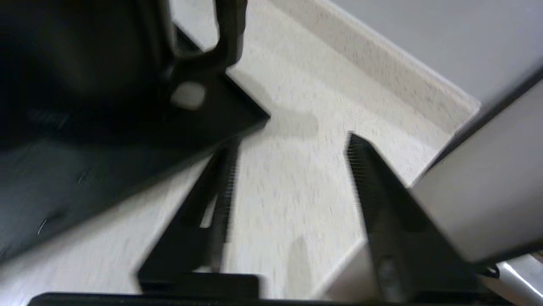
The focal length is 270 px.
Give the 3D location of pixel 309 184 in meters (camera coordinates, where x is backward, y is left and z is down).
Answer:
(-0.248, -0.032, 0.028)

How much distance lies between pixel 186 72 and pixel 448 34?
11.17 inches

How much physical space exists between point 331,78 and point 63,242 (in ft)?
1.034

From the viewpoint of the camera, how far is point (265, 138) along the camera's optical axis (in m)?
0.268

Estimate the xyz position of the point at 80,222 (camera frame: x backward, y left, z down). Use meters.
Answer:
(-0.187, 0.133, 0.048)

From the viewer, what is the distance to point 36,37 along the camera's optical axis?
6.18 inches

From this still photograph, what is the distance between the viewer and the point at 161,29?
0.191m

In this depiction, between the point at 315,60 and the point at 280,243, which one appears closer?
the point at 280,243

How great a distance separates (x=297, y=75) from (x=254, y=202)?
0.607ft

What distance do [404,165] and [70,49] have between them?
11.82 inches

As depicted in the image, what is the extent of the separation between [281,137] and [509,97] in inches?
9.55

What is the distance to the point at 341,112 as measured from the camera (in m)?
0.317

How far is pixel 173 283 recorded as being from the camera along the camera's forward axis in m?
0.060

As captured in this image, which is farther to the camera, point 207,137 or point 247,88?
point 247,88

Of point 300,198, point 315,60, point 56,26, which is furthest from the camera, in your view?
point 315,60

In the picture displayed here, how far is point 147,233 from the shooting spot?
0.626ft

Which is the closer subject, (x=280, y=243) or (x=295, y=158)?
(x=280, y=243)

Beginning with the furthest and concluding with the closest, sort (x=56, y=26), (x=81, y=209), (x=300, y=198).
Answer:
(x=300, y=198), (x=81, y=209), (x=56, y=26)

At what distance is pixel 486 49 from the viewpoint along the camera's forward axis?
0.283 metres

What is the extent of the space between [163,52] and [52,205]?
0.132 meters

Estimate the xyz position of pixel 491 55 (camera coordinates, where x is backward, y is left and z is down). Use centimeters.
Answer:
(-28.2, -22.5, -10.0)

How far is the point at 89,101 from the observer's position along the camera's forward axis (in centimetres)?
20.4

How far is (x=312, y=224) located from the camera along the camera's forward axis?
0.227m
